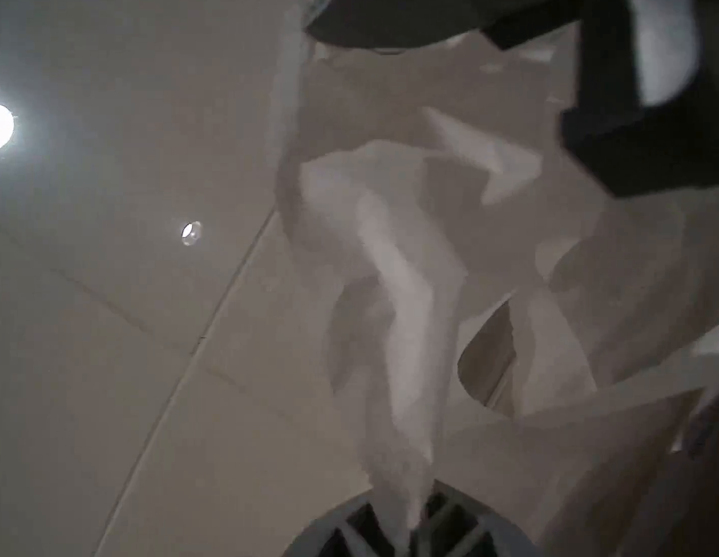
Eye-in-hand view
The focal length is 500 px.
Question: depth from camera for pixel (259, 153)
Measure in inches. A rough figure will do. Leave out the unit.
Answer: 11

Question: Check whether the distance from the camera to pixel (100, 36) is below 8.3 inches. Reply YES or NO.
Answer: NO

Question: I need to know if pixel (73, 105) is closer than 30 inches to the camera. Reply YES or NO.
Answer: YES

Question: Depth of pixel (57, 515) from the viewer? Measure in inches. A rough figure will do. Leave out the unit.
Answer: 10

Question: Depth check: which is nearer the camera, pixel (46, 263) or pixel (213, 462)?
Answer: pixel (213, 462)

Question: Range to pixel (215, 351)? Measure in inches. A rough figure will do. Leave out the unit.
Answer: 10

